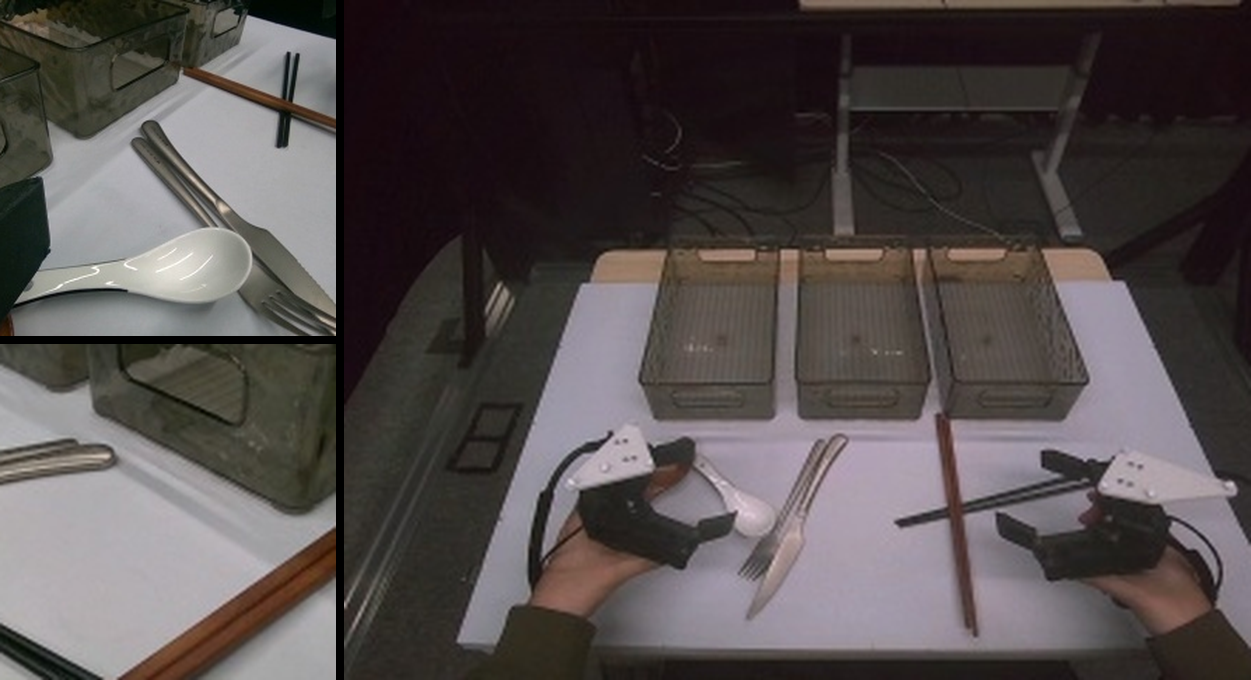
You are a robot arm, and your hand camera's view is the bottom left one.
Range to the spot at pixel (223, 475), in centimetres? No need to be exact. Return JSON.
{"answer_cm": 28}
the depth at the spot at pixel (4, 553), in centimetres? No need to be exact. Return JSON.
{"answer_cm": 25}
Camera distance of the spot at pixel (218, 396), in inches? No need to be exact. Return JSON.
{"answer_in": 12}
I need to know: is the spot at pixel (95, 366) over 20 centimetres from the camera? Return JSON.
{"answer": true}
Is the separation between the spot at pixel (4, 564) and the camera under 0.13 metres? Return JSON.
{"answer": false}
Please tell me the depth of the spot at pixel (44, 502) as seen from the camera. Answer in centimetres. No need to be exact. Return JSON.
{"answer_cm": 27}
